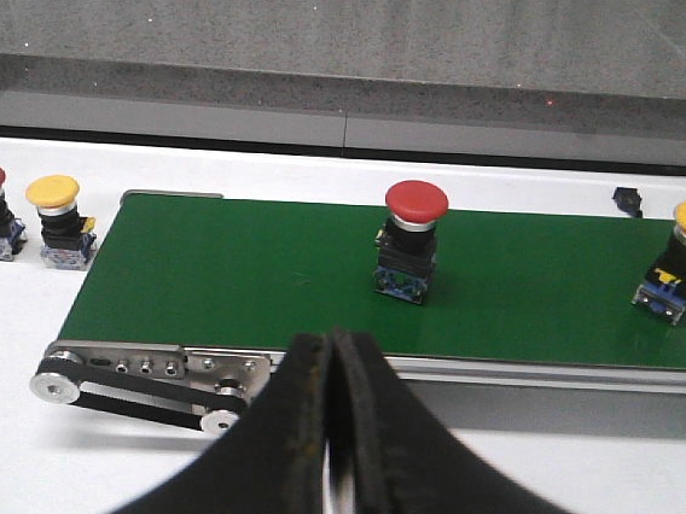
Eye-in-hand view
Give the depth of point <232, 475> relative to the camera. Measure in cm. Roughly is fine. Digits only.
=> 7
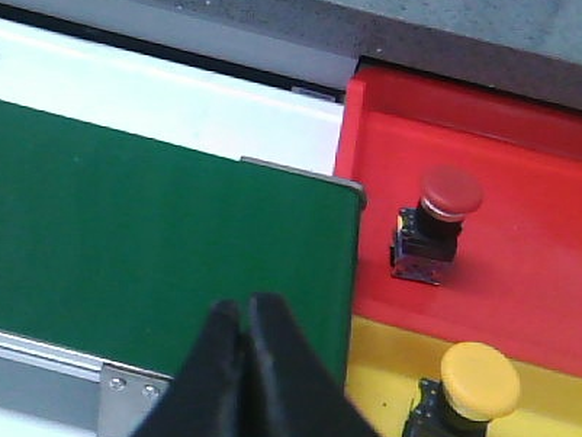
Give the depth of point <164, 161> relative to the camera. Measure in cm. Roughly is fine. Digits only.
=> 41
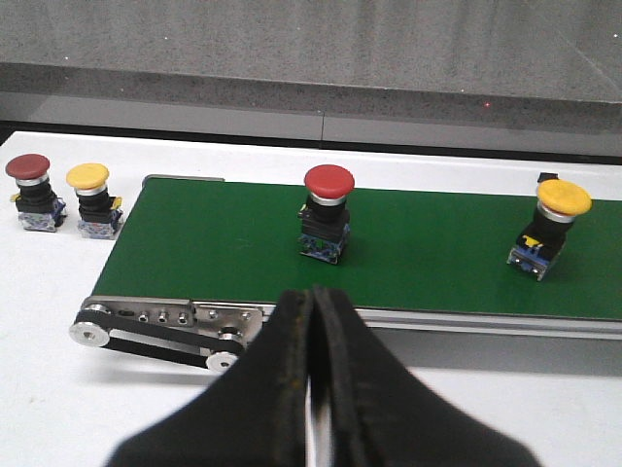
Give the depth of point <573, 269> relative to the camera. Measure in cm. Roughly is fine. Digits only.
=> 40
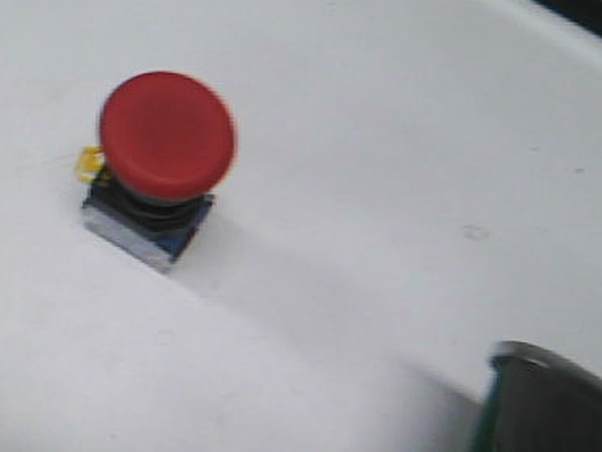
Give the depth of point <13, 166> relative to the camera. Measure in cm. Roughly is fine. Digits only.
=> 27
